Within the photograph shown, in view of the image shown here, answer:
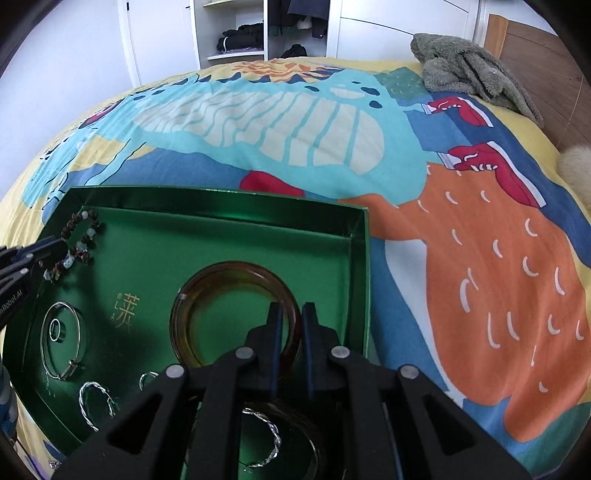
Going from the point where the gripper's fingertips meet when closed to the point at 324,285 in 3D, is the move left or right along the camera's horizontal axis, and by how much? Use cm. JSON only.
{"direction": "right", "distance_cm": 1.9}

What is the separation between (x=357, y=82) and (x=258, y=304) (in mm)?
501

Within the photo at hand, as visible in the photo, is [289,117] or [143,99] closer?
[289,117]

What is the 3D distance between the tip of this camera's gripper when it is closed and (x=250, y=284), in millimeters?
30

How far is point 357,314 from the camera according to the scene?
111 millimetres

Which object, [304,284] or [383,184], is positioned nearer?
[304,284]

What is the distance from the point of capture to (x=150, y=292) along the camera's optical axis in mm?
133

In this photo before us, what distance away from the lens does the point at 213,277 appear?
0.424 ft

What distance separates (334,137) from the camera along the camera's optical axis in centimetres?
22.5

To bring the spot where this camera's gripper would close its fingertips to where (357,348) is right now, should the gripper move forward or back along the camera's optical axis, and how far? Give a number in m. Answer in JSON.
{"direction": "back", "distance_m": 0.032}

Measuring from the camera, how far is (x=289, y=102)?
281mm

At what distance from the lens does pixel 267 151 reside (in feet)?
0.647

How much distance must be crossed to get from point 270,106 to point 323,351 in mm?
311

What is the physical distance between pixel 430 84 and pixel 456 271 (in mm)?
415

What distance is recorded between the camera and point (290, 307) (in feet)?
0.368

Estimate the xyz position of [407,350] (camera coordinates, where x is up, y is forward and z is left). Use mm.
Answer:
(-53, 99, -60)

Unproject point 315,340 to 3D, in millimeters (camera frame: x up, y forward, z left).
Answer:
(-36, 84, -9)

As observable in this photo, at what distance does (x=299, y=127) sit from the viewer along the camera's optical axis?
0.765 ft

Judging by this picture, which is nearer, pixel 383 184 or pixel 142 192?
pixel 142 192

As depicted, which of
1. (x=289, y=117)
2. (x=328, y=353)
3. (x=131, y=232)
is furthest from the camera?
(x=289, y=117)

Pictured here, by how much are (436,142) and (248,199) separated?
255 mm

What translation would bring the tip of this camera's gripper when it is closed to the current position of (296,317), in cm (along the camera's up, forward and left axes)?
(0.2, -2.1, -0.1)

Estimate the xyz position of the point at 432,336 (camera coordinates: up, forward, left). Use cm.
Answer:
(-4.9, 10.2, -7.8)

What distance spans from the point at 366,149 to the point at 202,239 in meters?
0.184

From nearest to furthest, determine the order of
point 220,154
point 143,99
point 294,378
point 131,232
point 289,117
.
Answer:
point 294,378, point 131,232, point 220,154, point 289,117, point 143,99

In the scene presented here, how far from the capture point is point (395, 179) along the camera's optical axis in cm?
18.7

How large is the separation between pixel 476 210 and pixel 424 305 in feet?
0.387
